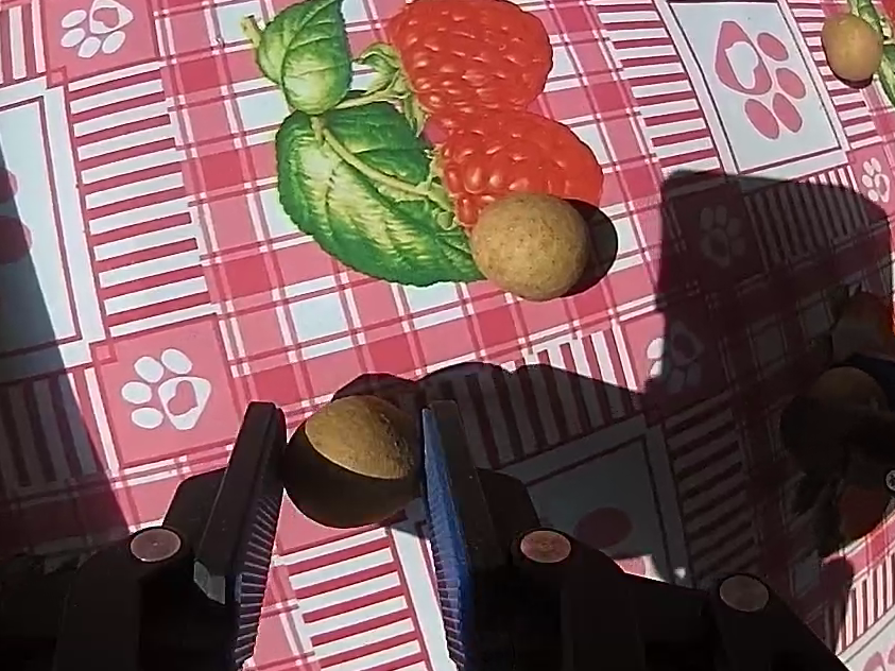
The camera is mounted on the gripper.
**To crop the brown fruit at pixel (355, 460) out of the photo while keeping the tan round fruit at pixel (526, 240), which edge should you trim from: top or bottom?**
Bottom.

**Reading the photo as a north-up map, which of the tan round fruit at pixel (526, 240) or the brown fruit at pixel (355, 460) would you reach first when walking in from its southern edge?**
The brown fruit.

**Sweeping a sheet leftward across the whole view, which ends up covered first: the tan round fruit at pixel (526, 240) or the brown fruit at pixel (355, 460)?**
The tan round fruit.

